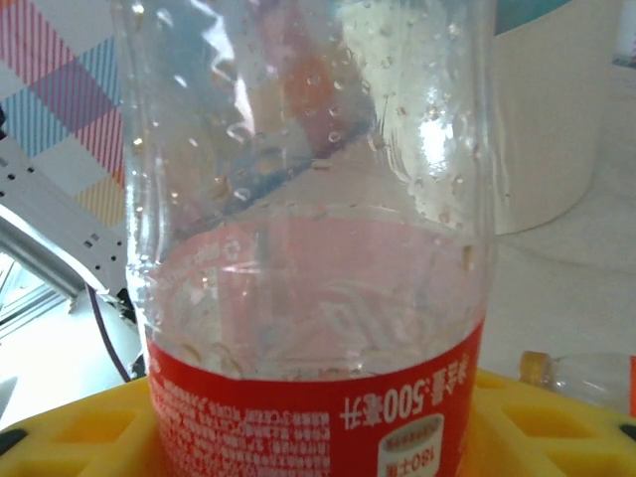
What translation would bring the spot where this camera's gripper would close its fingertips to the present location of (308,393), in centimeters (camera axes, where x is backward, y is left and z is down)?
(5.7, 0.2, -2.1)

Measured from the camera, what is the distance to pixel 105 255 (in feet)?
1.40

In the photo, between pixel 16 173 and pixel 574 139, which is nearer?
pixel 16 173

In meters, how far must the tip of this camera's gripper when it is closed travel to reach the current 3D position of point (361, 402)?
0.06

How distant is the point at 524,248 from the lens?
1.459 feet

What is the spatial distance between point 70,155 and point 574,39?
721 millimetres

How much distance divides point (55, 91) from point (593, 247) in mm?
768

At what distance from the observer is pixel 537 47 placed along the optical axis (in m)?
0.32

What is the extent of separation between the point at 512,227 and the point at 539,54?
0.660 ft

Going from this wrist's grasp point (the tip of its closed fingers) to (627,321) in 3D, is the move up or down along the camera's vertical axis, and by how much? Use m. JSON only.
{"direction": "down", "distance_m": 0.039}

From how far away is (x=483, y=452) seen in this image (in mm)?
68

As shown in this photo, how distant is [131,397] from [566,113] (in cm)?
44.7

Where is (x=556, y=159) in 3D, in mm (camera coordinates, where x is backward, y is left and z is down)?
(-413, -259, -86)

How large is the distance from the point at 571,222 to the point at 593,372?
0.593 ft

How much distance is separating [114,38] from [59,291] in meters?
0.49

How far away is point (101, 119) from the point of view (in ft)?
2.12

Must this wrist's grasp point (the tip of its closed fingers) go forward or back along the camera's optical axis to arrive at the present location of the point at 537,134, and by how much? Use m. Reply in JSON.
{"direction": "forward", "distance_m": 0.290}

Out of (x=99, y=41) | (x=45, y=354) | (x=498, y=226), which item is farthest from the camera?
(x=45, y=354)

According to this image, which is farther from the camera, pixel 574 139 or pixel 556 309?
pixel 574 139

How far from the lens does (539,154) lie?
0.40 metres

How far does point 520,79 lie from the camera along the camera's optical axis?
0.34 m

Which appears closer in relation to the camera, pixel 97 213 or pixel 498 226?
pixel 498 226

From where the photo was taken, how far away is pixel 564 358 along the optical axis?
1.147 feet

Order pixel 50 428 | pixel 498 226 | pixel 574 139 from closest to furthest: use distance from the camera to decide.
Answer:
1. pixel 50 428
2. pixel 574 139
3. pixel 498 226

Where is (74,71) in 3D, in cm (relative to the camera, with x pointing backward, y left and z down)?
(-59.8, 37.0, -26.1)

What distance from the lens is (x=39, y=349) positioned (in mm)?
707

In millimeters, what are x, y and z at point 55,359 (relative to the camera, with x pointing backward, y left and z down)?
(-668, 446, 206)
